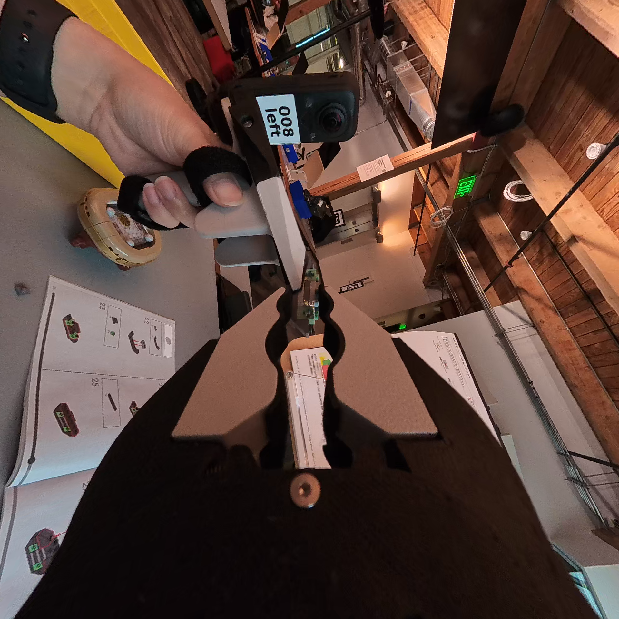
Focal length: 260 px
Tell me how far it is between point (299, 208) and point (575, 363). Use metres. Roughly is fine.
3.9 metres
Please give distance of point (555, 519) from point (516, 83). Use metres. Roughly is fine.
5.1 metres
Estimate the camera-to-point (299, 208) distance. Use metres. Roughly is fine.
2.3 metres
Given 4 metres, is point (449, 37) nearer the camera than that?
Yep
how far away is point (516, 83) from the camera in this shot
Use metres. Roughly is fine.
2.7 metres
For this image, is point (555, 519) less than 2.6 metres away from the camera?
Nope
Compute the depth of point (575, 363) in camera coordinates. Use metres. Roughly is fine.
3.2 metres
